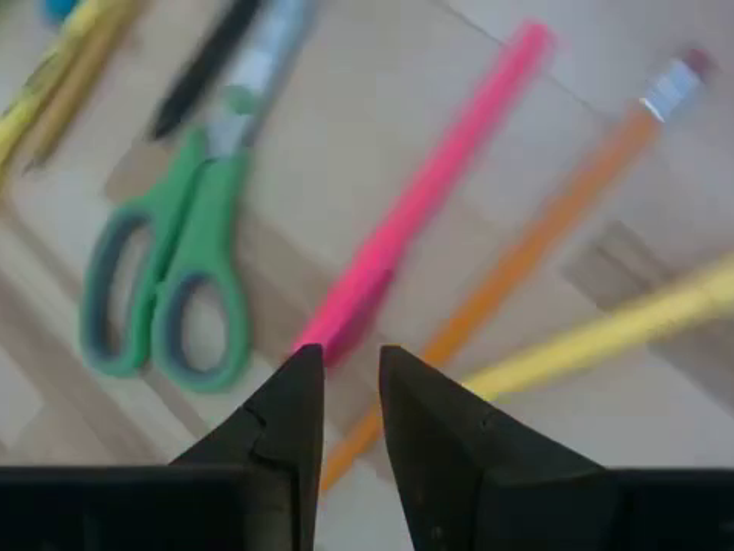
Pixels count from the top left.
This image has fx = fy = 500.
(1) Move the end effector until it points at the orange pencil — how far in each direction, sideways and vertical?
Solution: Approximately 10.1 centimeters right and 5.8 centimeters up.
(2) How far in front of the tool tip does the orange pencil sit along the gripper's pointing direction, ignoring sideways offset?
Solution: Approximately 6.1 centimeters.
